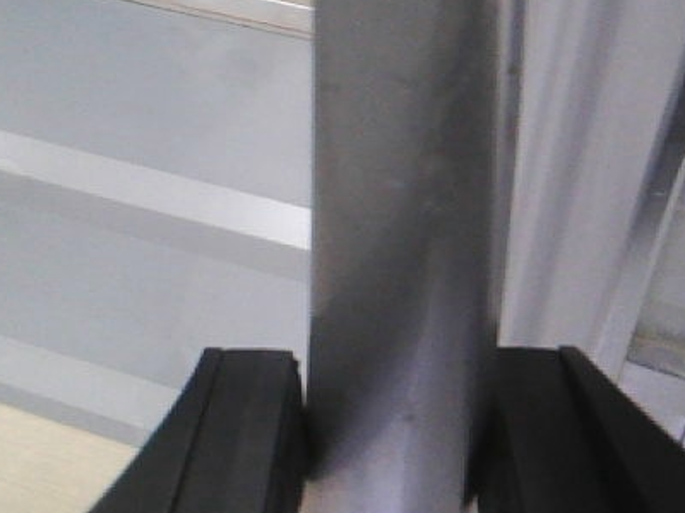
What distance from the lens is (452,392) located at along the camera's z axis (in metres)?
0.100

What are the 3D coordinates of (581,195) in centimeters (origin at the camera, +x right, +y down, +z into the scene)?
(7.5, -1.9, 26.0)

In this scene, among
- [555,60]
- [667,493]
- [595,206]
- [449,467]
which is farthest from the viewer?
[595,206]

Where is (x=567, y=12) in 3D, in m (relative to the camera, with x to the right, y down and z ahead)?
(0.061, -0.066, 0.221)

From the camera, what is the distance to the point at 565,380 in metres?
0.102

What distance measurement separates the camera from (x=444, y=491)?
0.106m

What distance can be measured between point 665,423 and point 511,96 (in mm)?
204

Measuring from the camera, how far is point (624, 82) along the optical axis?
0.761 feet

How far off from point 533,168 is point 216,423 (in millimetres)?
181

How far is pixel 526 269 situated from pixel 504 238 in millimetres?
181

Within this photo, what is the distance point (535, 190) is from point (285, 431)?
181mm

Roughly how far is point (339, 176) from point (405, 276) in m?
0.014

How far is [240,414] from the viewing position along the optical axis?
9.6 centimetres

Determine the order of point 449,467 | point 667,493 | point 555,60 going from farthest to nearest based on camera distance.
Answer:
point 555,60, point 449,467, point 667,493

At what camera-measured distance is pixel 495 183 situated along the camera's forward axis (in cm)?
9.2

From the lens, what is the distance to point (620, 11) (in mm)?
220

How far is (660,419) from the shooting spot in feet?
0.861

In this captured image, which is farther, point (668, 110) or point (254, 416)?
point (668, 110)

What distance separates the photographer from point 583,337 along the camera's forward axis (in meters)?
0.278

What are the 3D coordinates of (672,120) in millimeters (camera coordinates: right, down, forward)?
(93, -38, 232)

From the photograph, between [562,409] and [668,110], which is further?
[668,110]

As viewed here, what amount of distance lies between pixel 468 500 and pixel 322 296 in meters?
0.032

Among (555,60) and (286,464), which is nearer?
(286,464)
